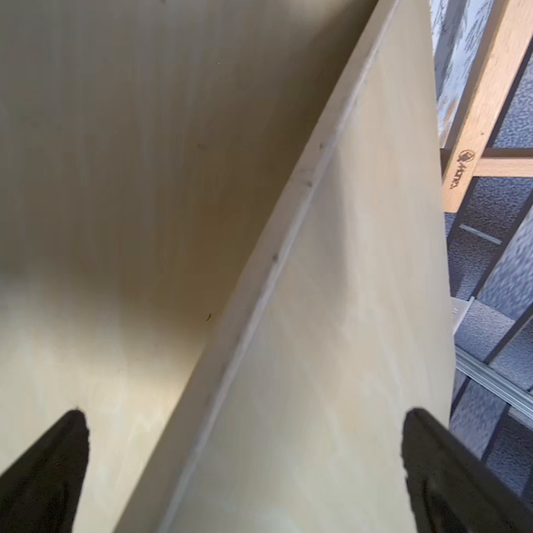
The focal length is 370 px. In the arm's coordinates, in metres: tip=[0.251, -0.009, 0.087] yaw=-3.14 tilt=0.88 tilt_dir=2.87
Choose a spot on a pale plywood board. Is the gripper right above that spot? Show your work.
Pale plywood board: at (23, 85)
Spot straight below the gripper: (111, 298)
Gap right in the image ≈ -0.005 m
Gap up in the image ≈ 0.071 m
Image right, in the arm's axes = (cos(yaw), sin(yaw)) = (cos(-3.14), sin(-3.14)) = (-1.000, -0.002)
Image up, in the arm's axes = (-sin(yaw), cos(yaw)) = (0.002, -1.000)
Move = gap right × image right + gap up × image up = -0.005 × (-1.000, -0.002) + 0.071 × (0.002, -1.000) = (0.005, -0.071) m
New position = tip + move = (0.251, -0.009) + (0.005, -0.071) = (0.256, -0.080) m
Distance to move = √(0.005² + (-0.071)²) = 0.071 m
Lined up (within 0.02 m)? 0.071 ≥ 0.02, so no
